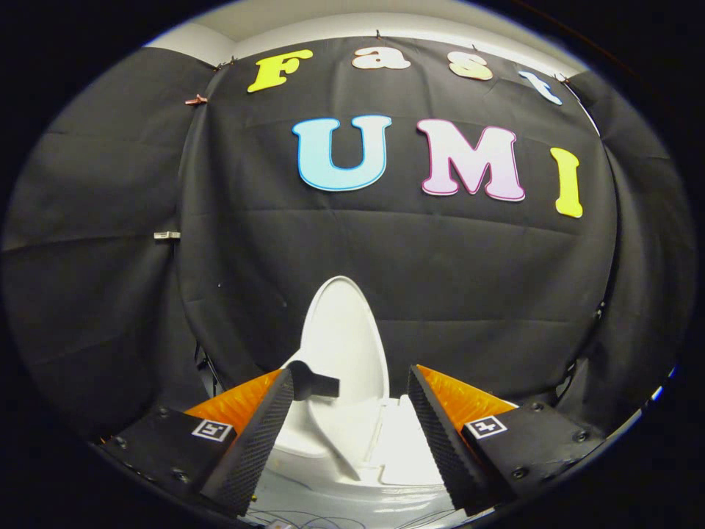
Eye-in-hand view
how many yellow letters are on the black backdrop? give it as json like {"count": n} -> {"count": 2}
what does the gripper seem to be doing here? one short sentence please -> it seems to be reaching for a white toilet-like object with a raised lid, maybe to move the lid.
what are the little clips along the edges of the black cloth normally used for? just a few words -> holding fabric in place
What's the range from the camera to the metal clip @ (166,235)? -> Depth: 74.4 centimeters.
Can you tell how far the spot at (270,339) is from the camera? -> Roughly 86.5 centimeters from the viewpoint.
